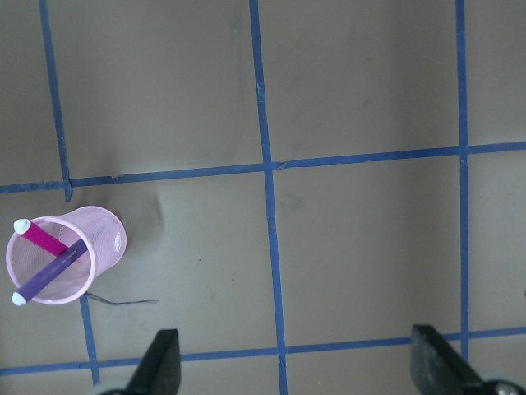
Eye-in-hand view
Is the pink pen on the left or right of the gripper as seen in the photo? -> Left
Looking through the gripper camera, what's the vertical distance between the gripper's aim line and the pink pen, in cm? -> Up 1.2 cm
How far ahead of the fingertips is the pink pen, measured along the gripper's pointing direction, in cm? -> 20.1 cm
